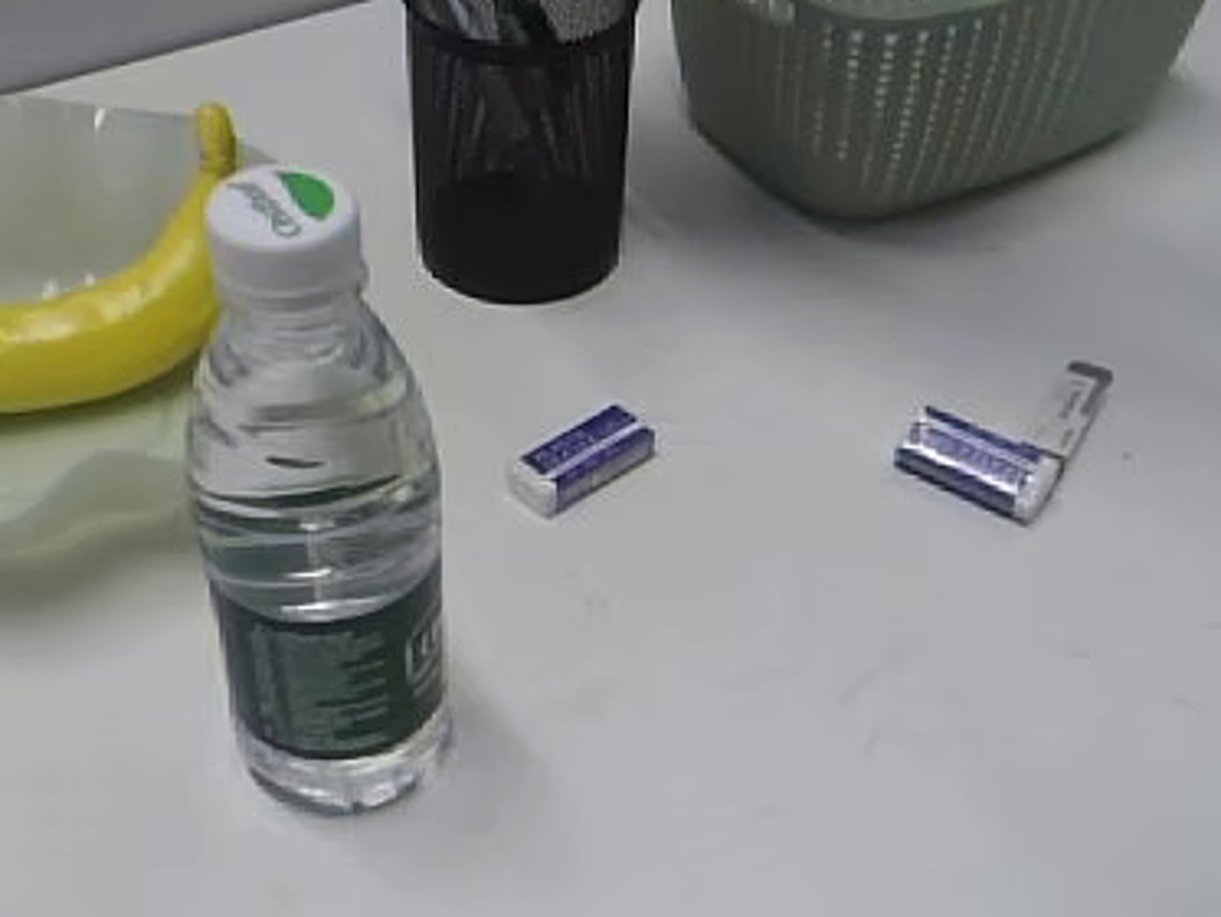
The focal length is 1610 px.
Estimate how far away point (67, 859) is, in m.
0.423
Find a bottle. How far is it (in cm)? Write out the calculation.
Position in the image: (319, 548)
Opposite edges: (192, 495), (441, 486)
Apparent span = √((441 − 192)² + (495 − 486)²) = 249 px
True span ≈ 5.7 cm
Distance from the camera = focal length × true span / apparent span = 1610 × 5.7 / 249 = 36.9 cm
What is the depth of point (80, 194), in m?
0.585
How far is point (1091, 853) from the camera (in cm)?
43.5
